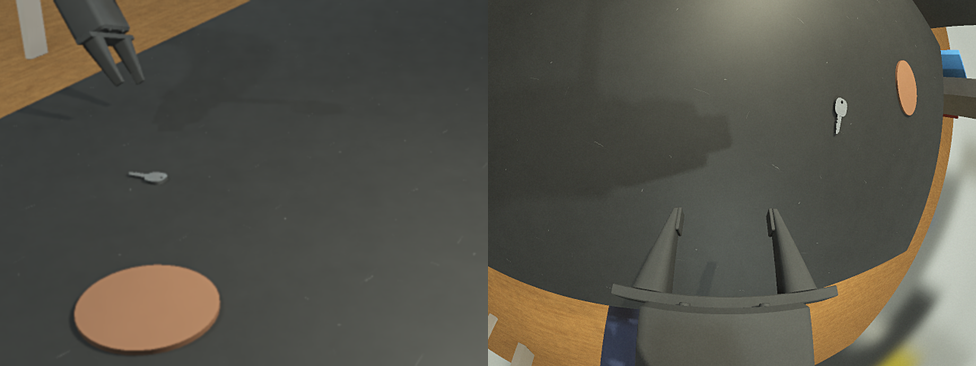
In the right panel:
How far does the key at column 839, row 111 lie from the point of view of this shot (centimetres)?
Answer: 17.7 centimetres.
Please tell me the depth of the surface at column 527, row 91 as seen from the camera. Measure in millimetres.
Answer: 87 millimetres.
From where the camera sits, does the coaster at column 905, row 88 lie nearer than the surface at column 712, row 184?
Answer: No.
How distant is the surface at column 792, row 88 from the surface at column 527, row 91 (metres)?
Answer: 0.242 metres.
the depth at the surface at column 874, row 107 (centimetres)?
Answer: 19.8 centimetres.
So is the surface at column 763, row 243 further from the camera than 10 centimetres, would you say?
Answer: Yes.
